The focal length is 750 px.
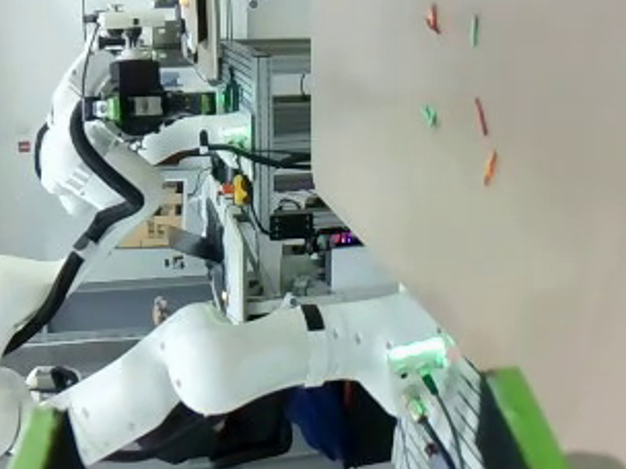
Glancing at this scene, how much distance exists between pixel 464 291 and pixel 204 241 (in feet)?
8.44

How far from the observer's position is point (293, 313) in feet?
3.39

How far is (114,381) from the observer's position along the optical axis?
99.5cm

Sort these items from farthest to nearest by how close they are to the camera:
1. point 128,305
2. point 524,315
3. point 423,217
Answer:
point 128,305
point 423,217
point 524,315

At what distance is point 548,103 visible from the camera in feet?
1.66

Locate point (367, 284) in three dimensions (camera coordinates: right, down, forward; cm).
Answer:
(19.6, 18.1, 265.0)

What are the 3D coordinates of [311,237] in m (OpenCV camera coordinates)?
(-0.003, 0.012, 2.615)

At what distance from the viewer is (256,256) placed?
9.290 ft

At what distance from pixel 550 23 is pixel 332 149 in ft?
1.95

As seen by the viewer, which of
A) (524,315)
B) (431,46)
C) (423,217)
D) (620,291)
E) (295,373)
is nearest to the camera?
(620,291)

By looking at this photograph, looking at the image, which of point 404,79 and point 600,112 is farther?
point 404,79

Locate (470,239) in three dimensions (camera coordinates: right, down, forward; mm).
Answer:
(141, 6, 653)

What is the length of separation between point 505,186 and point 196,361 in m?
0.51

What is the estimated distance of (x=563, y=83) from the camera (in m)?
0.48

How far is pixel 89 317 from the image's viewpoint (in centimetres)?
585.5

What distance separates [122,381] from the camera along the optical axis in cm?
99.1

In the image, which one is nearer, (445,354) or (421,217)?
(421,217)

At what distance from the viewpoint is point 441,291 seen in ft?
2.36

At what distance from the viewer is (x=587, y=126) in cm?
46.2

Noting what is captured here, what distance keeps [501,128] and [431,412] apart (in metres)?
0.57

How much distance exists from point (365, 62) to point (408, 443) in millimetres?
655

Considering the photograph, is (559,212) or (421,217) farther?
(421,217)

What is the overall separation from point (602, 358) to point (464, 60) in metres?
0.29
